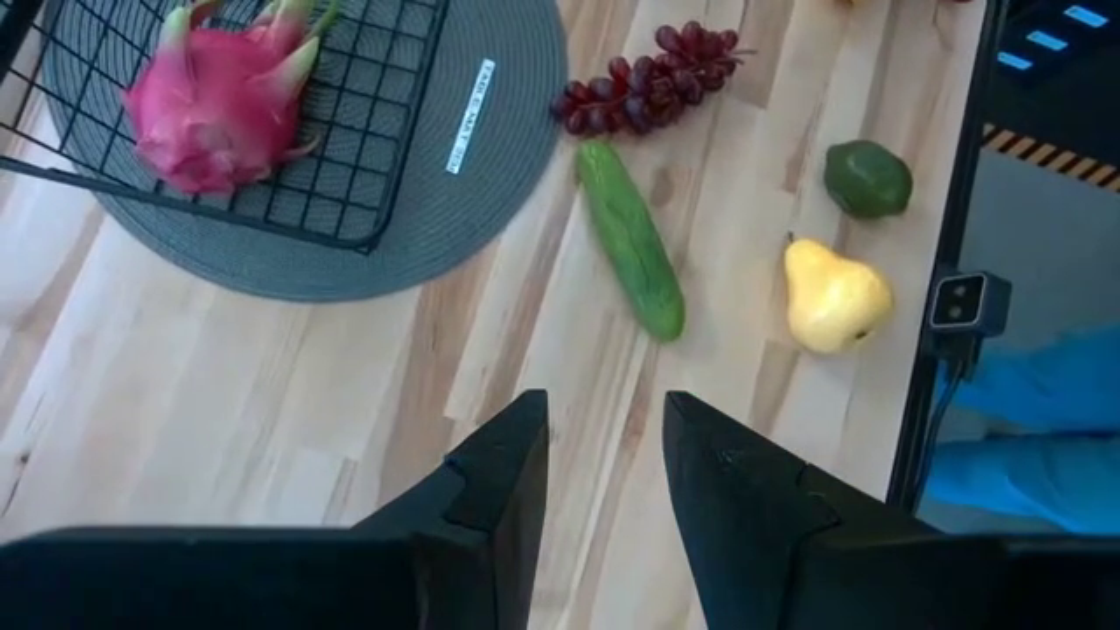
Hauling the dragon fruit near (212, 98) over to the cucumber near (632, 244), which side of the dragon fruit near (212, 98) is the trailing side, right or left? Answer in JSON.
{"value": "left"}
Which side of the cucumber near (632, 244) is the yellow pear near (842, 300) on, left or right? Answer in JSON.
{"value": "right"}
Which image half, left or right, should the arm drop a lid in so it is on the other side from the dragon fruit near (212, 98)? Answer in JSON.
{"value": "right"}
